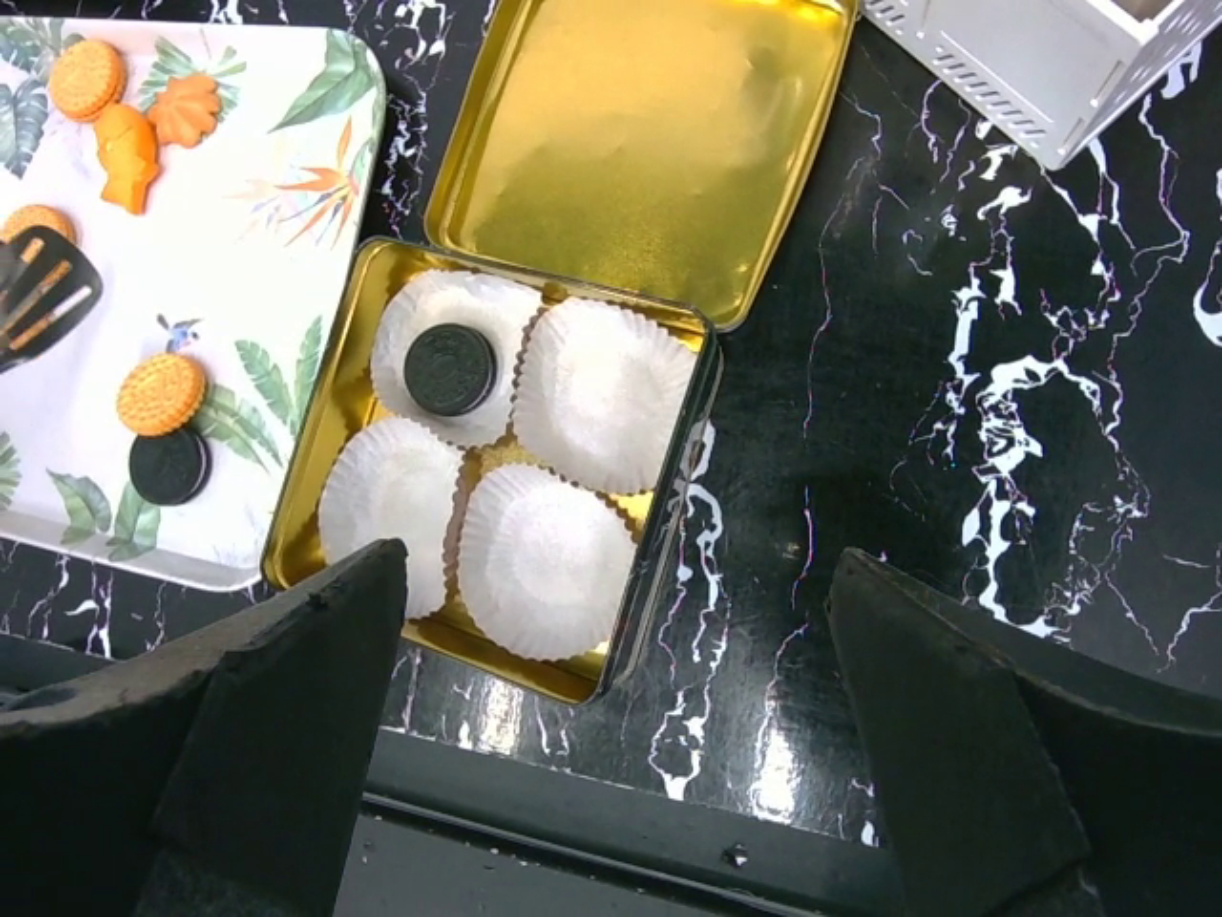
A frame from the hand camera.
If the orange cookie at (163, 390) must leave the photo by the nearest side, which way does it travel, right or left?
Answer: left
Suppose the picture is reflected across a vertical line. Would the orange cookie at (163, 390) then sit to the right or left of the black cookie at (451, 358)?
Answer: right
